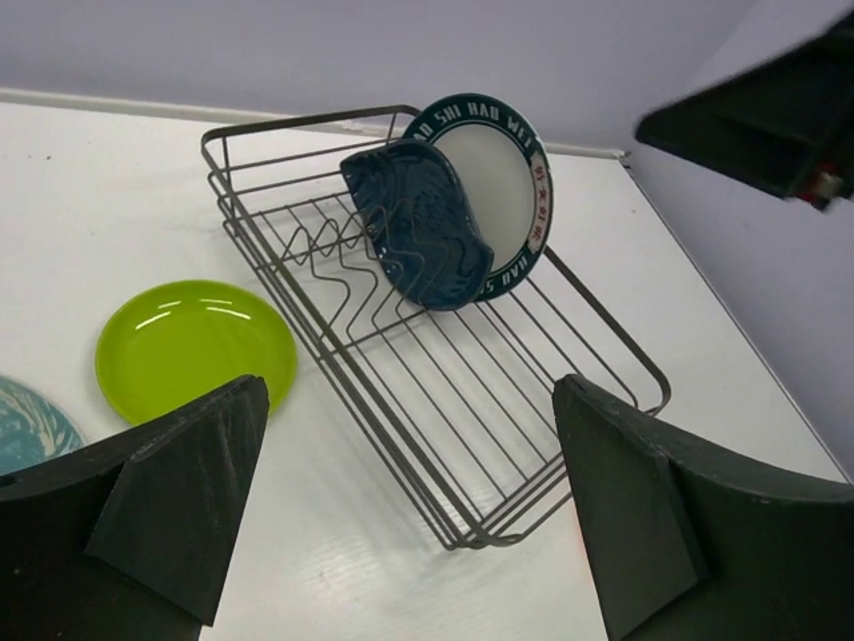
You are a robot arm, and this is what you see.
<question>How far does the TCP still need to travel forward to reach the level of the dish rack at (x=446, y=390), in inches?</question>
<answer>The dish rack at (x=446, y=390) is 7.4 in ahead.</answer>
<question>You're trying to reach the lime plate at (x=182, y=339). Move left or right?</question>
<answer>Left, judging by the image.</answer>
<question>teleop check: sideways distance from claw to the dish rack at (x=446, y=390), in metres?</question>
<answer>For the dish rack at (x=446, y=390): 0.021 m right.</answer>
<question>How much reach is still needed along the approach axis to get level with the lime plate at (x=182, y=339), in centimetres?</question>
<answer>The lime plate at (x=182, y=339): 18.4 cm.</answer>
